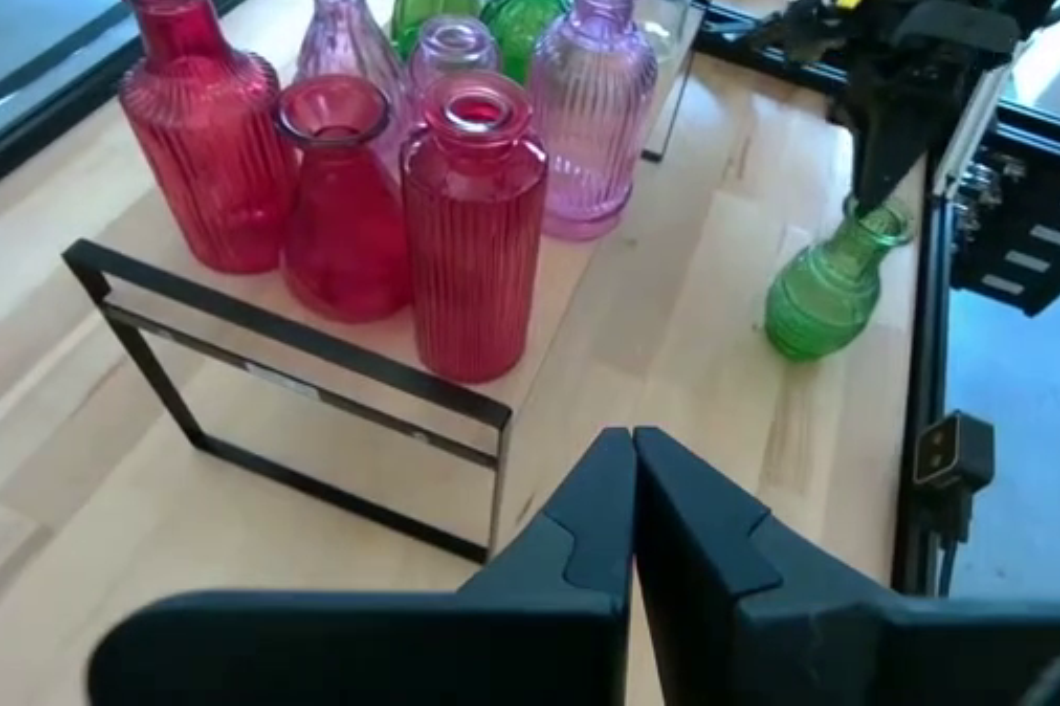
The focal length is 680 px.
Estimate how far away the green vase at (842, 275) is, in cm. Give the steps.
Actual size: about 13.6 cm
Opposite edges: (775, 348), (906, 209)
Size in the image = sqrt((906 - 775)^2 + (348 - 209)^2) = 191 px
Depth = focal length * actual size / size in the image = 680 * 13.6 / 191 = 48.4 cm
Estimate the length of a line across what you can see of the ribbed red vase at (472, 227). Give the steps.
Actual size: about 4.8 cm
Opposite edges: (407, 227), (539, 227)
Size in the image = 539 - 407 = 132 px
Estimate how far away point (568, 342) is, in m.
0.507
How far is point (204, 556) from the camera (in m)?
0.389
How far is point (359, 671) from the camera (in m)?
0.035
